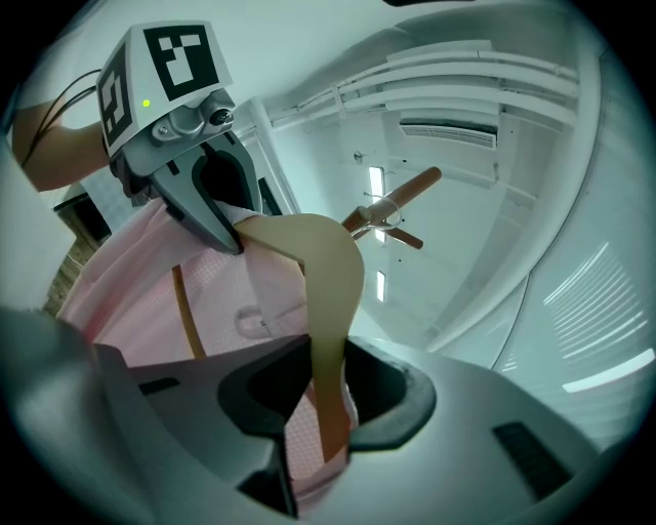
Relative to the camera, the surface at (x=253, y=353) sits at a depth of 6 centimetres.
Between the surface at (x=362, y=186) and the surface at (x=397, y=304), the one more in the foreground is the surface at (x=362, y=186).
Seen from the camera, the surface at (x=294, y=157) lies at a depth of 174 centimetres.
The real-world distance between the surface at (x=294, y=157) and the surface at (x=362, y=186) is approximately 101 centimetres.
